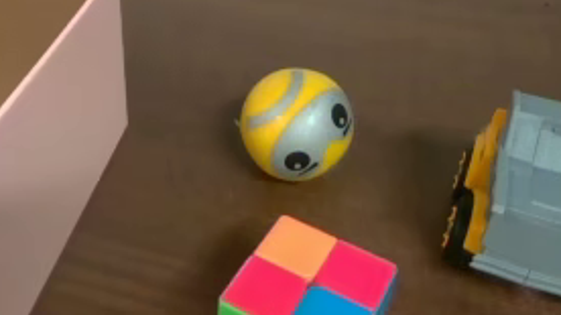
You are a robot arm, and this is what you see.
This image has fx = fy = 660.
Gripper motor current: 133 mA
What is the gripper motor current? 133 mA
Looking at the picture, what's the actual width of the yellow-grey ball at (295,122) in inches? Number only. 2.3
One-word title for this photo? Toys
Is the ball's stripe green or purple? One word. Grey
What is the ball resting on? A dark brown surface
